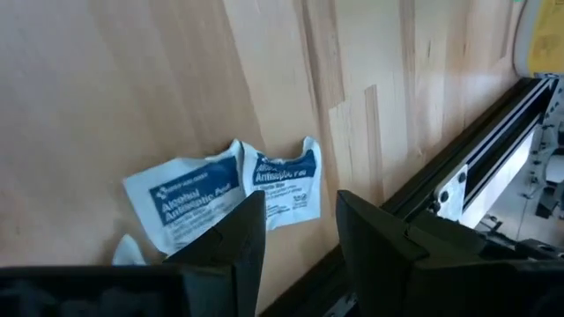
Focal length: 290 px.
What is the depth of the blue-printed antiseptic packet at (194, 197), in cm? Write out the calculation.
Physical size ~ 4.3 cm
Endpoints: (140, 219), (241, 180)
Apparent size = sqrt((241 - 140)**2 + (219 - 180)**2) = 108 px
Distance = focal length * physical size / apparent size = 290 * 4.3 / 108 = 11.5 cm
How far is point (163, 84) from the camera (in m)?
0.10
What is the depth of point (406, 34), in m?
0.18
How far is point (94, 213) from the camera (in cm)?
9.9
